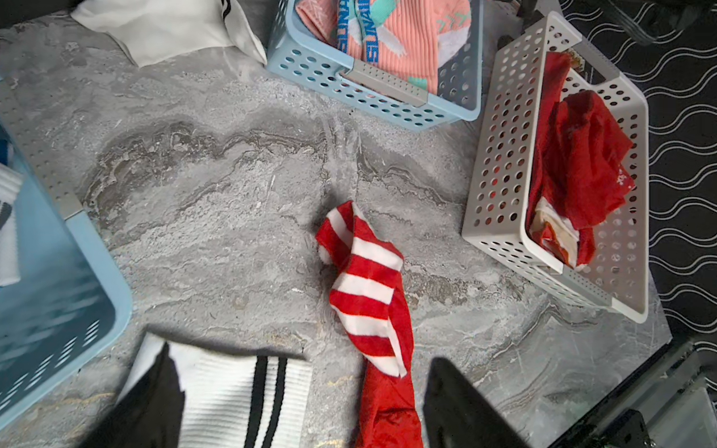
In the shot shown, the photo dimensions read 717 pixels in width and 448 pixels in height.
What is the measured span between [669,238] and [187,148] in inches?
29.15

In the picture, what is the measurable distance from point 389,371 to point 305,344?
3.00 inches

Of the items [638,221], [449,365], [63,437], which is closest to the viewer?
[449,365]

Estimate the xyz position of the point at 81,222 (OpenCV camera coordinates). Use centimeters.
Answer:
(-15.0, 0.0, 18.9)

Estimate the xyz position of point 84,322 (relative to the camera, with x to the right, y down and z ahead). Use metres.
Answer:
(-0.186, 0.062, 0.245)

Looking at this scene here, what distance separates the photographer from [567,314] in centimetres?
54.6

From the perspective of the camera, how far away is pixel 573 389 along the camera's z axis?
534 mm

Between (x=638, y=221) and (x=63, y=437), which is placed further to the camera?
(x=638, y=221)

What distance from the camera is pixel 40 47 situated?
0.247 metres

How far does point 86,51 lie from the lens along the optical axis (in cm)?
26.5

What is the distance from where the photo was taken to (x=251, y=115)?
33.7cm

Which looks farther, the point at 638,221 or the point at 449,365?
the point at 638,221

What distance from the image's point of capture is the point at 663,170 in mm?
663

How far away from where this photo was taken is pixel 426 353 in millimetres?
417

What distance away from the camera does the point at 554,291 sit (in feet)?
1.666

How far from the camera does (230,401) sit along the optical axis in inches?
11.72

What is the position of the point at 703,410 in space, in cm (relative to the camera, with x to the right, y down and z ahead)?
(49.6, 24.6, 68.0)

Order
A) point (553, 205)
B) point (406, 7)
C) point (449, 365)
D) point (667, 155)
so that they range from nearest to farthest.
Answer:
1. point (449, 365)
2. point (406, 7)
3. point (553, 205)
4. point (667, 155)

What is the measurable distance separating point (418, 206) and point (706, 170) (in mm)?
477

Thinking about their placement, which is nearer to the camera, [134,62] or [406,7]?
[134,62]

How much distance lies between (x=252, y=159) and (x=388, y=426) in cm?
25.2

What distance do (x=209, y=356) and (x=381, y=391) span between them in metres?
0.158

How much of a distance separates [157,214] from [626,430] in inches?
23.72
